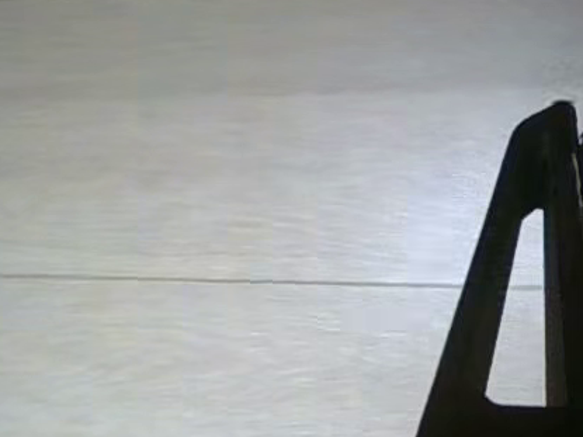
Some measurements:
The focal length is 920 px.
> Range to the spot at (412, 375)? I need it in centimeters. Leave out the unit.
63.5
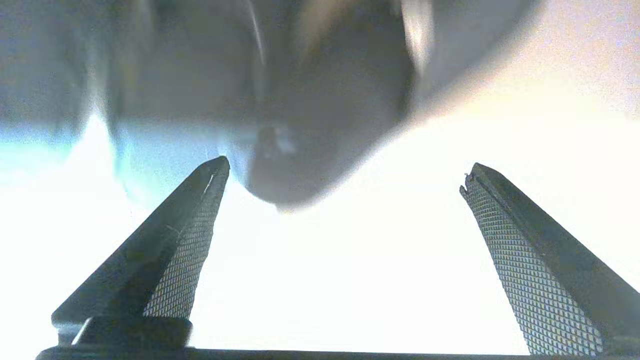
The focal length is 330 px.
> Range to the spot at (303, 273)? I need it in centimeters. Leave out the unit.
37.1
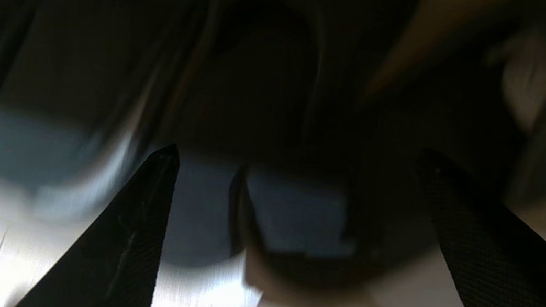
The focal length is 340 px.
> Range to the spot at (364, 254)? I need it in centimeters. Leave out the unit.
18.7
